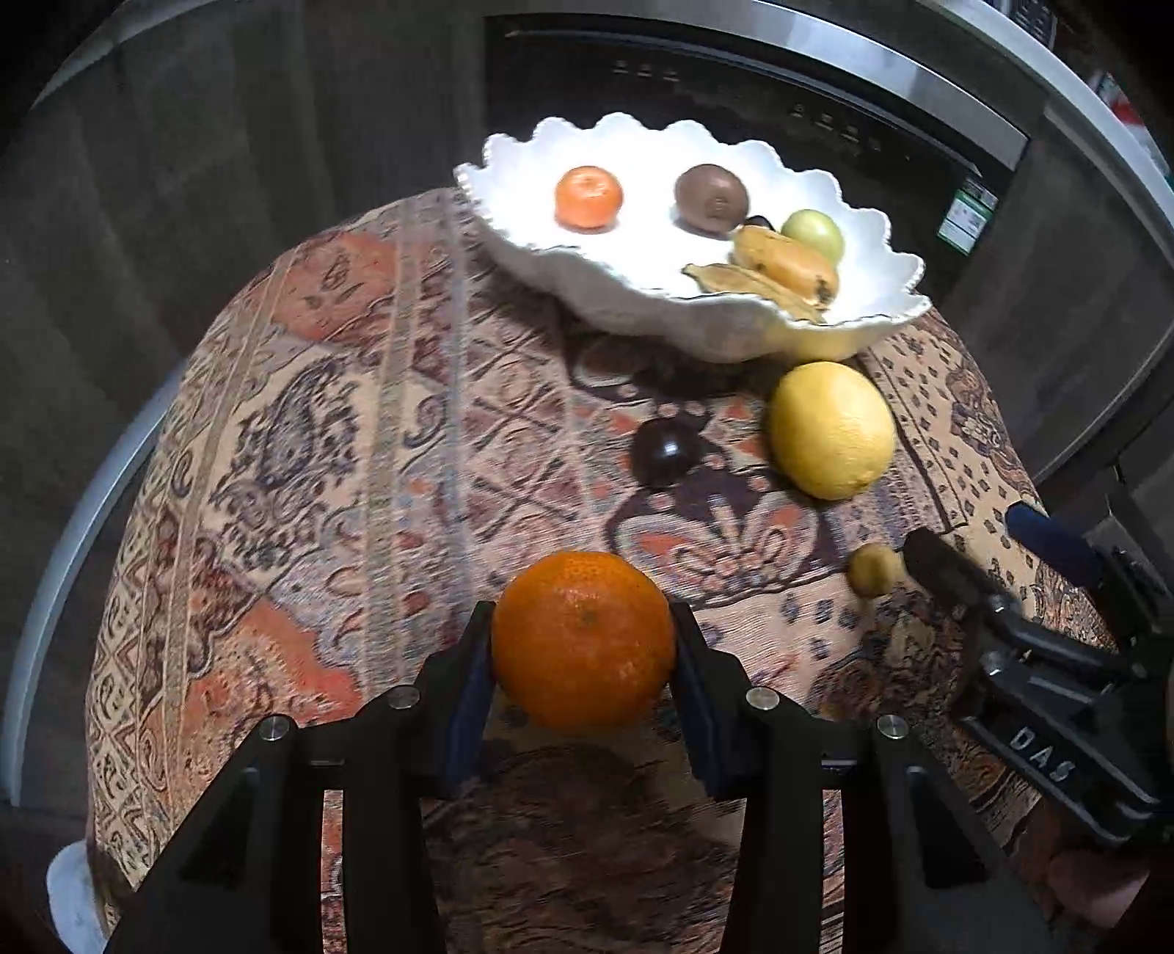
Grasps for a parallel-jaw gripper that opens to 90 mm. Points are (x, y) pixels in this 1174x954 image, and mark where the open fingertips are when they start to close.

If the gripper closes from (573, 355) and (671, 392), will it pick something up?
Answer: No

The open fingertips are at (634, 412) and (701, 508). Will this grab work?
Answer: Yes

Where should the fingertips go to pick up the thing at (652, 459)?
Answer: [[605, 437], [716, 481]]

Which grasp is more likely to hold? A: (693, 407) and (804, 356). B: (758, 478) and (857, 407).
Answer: B

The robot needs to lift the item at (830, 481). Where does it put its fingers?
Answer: [[751, 384], [886, 503]]

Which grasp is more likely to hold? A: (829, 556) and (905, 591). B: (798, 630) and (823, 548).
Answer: A

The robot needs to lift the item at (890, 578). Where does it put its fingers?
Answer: [[836, 586], [902, 564]]

